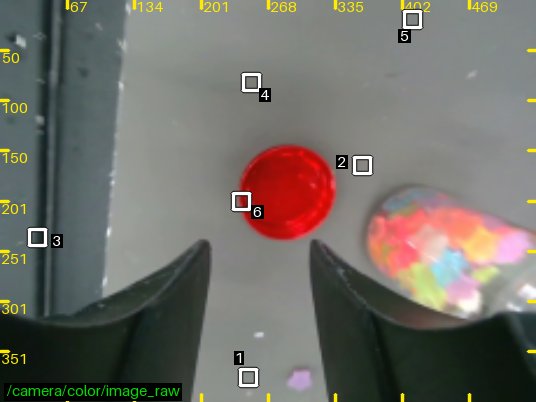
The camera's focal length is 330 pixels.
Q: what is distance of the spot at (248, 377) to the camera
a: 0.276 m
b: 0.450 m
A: a
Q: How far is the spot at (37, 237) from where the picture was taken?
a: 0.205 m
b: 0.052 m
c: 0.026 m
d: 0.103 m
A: a
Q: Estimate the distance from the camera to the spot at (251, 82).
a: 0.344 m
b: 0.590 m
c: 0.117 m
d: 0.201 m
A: d
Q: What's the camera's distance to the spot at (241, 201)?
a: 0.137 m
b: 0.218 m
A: b
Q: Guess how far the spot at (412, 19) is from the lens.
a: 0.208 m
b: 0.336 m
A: a
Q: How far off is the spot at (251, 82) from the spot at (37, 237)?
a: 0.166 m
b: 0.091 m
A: a
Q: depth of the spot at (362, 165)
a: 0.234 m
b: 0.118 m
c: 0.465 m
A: a
